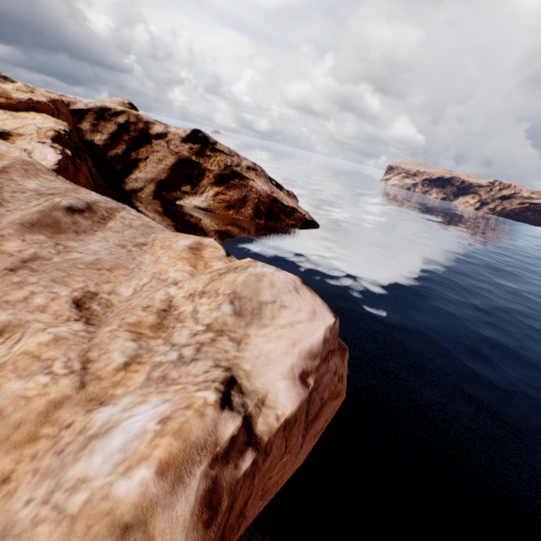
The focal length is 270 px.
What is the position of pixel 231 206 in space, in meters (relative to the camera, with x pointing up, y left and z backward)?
(8.83, 5.44, -37.44)

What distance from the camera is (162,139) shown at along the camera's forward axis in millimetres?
36781

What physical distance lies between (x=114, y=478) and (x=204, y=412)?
1.19 metres

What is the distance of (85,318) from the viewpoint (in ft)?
21.4

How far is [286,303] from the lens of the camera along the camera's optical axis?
6.38 m

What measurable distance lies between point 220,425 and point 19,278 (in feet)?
22.4

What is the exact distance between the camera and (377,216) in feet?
202

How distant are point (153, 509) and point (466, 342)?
25.5m

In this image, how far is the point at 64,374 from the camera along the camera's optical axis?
4617 mm

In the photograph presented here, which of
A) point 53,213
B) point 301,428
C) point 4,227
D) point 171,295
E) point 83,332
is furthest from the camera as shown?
point 53,213

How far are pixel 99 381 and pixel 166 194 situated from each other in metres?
36.5

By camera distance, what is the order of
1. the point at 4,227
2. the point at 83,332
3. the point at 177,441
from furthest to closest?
the point at 4,227 > the point at 83,332 > the point at 177,441

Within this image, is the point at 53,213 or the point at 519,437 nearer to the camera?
the point at 53,213

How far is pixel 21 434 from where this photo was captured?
388 centimetres

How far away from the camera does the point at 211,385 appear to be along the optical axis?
4.36 metres

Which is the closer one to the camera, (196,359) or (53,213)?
(196,359)

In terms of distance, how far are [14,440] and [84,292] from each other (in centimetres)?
398

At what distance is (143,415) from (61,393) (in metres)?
1.69

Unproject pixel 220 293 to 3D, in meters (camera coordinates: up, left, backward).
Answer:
(-0.58, 1.26, -6.75)

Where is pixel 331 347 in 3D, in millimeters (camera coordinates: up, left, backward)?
(-1759, -1409, -6219)

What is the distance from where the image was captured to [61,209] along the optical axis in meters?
8.60

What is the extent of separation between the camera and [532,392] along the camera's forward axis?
1795 centimetres

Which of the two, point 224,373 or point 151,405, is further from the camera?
point 224,373
